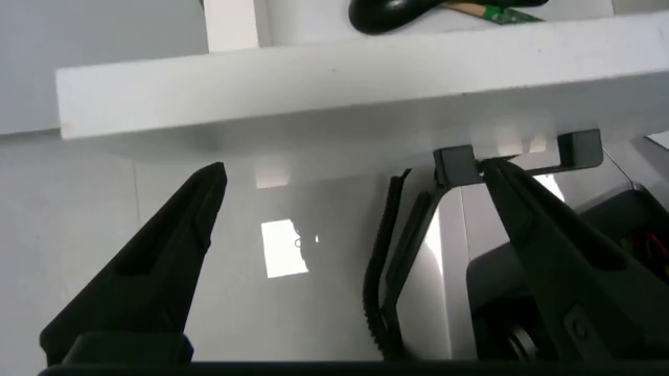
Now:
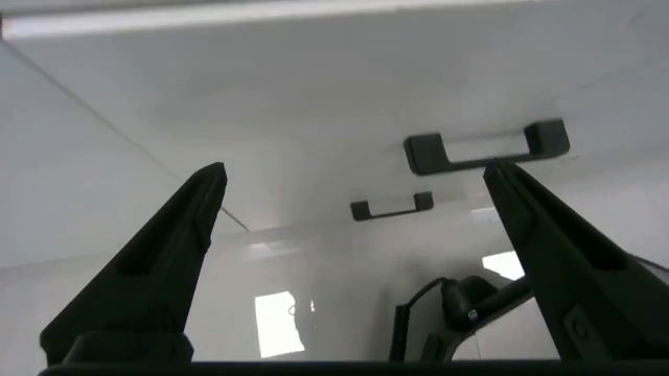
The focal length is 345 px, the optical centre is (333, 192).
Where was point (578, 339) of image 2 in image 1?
on the gripper
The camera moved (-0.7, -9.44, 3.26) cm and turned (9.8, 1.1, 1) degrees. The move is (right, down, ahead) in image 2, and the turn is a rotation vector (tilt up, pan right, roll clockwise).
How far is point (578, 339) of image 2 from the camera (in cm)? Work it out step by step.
Same point in image 1: it moves with the camera, so can't triangulate
Depth: about 8.2 cm
